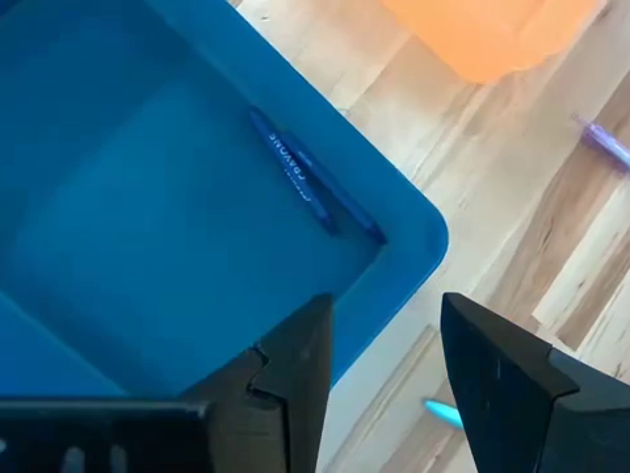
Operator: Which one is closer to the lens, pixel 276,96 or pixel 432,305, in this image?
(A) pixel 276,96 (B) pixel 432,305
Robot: A
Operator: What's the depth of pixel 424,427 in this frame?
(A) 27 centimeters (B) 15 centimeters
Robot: A
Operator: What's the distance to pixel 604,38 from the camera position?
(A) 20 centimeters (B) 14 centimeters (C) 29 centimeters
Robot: C
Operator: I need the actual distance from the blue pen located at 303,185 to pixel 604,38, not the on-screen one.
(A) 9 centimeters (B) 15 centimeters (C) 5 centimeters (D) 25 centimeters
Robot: D
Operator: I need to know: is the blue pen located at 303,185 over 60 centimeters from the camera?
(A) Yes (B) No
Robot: B
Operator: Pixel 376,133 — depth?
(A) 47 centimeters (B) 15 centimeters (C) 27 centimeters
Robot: C
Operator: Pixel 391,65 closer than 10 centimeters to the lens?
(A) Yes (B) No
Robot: B
